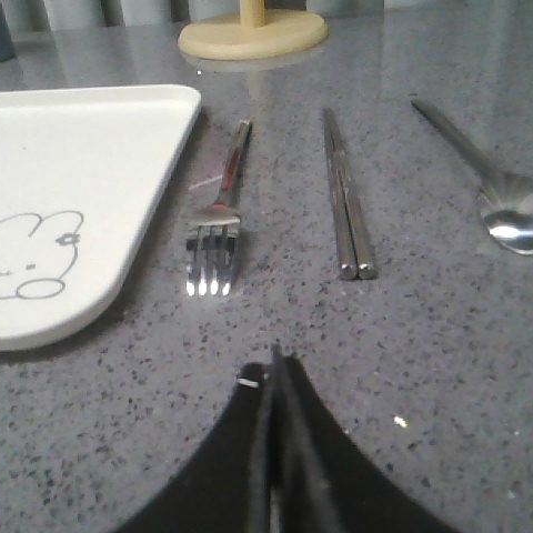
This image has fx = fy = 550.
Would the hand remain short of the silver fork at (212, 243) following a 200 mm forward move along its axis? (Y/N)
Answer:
N
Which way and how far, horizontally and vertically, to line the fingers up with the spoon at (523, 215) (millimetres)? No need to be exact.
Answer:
right: 111; up: 1
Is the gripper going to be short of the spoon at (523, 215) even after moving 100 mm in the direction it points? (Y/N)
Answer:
Y
